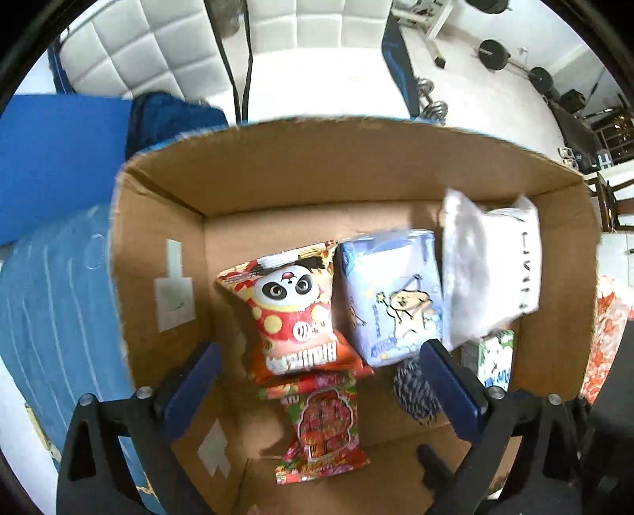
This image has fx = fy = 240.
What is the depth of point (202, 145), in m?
0.086
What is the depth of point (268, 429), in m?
0.185
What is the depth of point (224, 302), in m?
0.179
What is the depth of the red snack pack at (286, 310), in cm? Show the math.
Physical span ≈ 7.5 cm
Endpoints: (274, 254), (300, 371)
Span in the image = √((300 - 274)² + (371 - 254)²) = 120 px
Distance = focal length · physical span / span in the image = 240 · 7.5 / 120 = 15.0 cm
